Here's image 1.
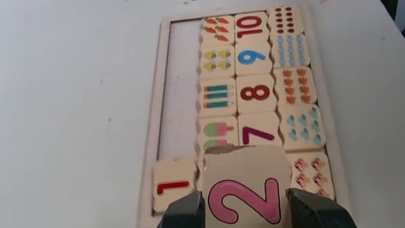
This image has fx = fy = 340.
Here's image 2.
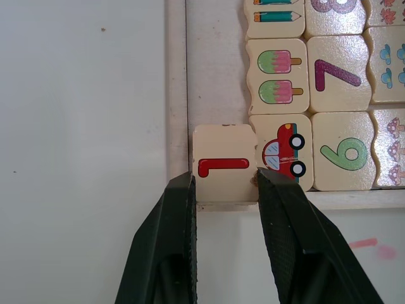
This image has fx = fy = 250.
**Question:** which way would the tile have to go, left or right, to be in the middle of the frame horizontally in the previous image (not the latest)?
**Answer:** left

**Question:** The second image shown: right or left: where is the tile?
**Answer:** right

